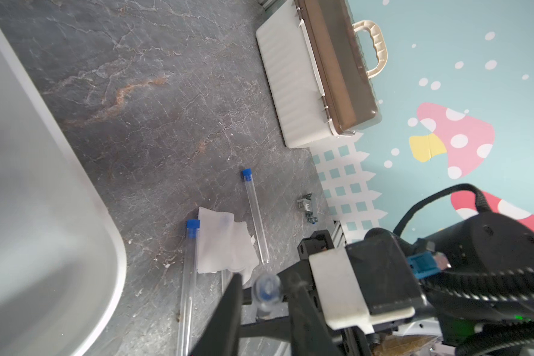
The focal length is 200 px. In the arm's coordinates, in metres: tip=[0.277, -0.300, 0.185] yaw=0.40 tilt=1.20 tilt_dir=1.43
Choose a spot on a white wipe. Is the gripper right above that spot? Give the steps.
White wipe: at (225, 241)
Spot straight below the gripper: (118, 280)
Gap right in the picture ≈ 0.118 m
Gap up in the picture ≈ 0.045 m
Picture right, in the arm's axes = (cos(yaw), sin(yaw)) = (cos(0.40), sin(0.40)) = (0.921, 0.389)
Picture up, in the arm's axes = (-sin(yaw), cos(yaw)) = (-0.389, 0.921)
Move = gap right * picture right + gap up * picture up = 0.118 * (0.921, 0.389) + 0.045 * (-0.389, 0.921) = (0.091, 0.087) m
Target = tip + move = (0.277, -0.300) + (0.091, 0.087) = (0.368, -0.213) m
Distance to move = sqrt(0.091^2 + 0.087^2) = 0.126 m
Lined up (within 0.02 m)? 0.126 >= 0.02, so no
